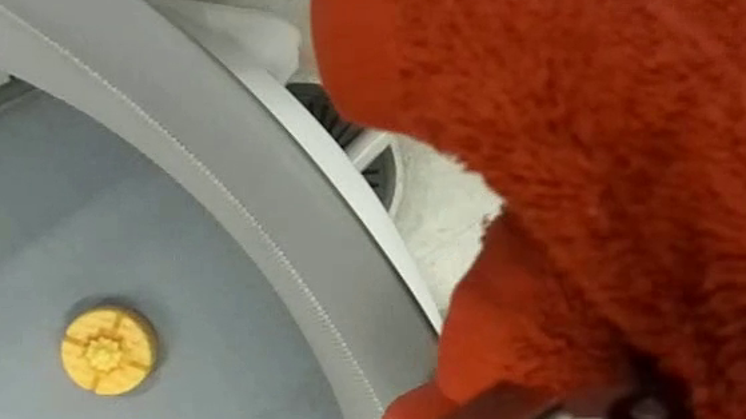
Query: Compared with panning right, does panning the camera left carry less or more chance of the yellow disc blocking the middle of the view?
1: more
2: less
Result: 1
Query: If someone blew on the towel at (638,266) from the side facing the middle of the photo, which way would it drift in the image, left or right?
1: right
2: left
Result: 1
